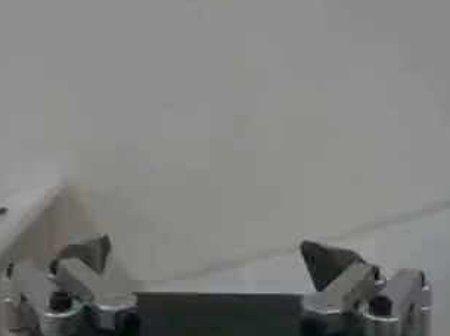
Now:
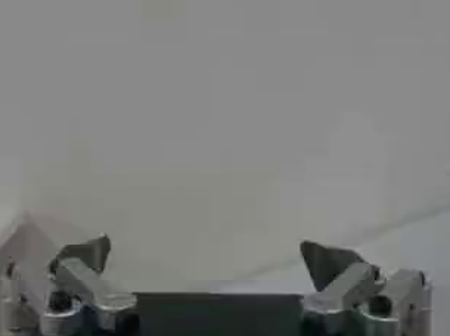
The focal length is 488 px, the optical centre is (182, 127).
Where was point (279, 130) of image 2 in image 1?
[309, 115]
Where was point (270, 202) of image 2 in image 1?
[297, 185]
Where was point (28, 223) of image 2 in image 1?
[65, 193]
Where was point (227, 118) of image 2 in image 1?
[260, 102]
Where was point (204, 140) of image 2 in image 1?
[236, 122]
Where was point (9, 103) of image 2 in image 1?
[53, 79]
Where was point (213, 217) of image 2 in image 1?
[241, 196]
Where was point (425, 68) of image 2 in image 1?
out of view
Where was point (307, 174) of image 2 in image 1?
[335, 160]
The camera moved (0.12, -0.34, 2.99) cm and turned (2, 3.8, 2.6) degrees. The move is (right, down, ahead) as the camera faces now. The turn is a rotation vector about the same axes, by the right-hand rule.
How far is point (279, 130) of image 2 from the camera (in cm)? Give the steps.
In image 1: (309, 115)
Lens distortion: small
With the camera's turn undone = (309, 115) rotated by (-2, -3.8, -2.6) degrees = (275, 127)
Parallax in x = 275 - 279 = -4 px, too small to triangulate
Depth: about 65.1 cm
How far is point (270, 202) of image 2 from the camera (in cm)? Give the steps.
In image 1: (297, 185)
Lens distortion: small
With the camera's turn undone = (297, 185) rotated by (-2, -3.8, -2.6) degrees = (267, 197)
Parallax in y = 197 - 202 = -5 px, too small to triangulate
Depth: about 67.4 cm
